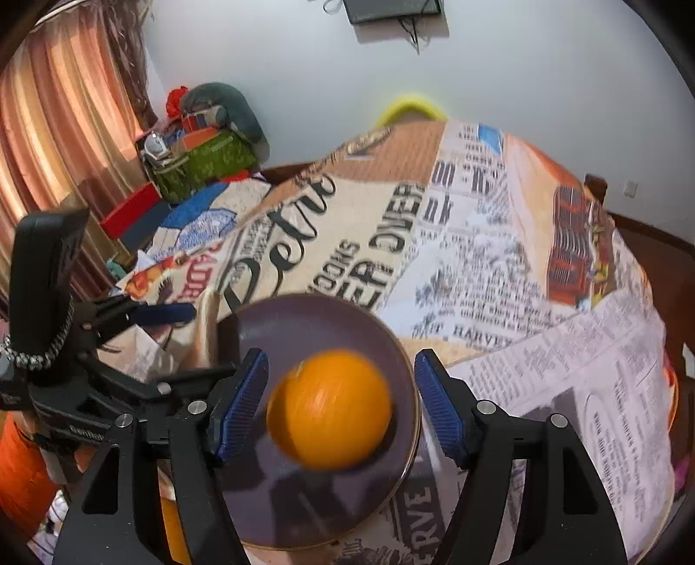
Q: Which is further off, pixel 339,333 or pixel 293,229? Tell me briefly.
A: Pixel 293,229 sits farther back.
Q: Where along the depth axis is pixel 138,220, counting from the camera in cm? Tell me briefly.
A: Roughly 82.9 cm.
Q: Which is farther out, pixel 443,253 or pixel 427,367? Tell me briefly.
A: Pixel 443,253, it's more distant.
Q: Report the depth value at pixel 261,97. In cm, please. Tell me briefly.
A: Around 120.3 cm.
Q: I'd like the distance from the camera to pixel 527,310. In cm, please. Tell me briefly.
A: It's about 18.4 cm away.
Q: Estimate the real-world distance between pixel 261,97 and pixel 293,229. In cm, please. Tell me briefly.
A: Just about 138.5 cm.
